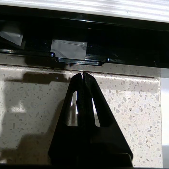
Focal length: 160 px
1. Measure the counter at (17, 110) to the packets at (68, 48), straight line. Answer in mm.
89 millimeters
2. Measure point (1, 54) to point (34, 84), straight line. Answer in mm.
58 millimeters
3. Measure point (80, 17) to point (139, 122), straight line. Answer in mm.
136 millimeters
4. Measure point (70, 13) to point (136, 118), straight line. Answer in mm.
138 millimeters
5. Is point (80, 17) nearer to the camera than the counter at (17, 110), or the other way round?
point (80, 17)
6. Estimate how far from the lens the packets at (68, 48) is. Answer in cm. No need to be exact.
17 centimeters
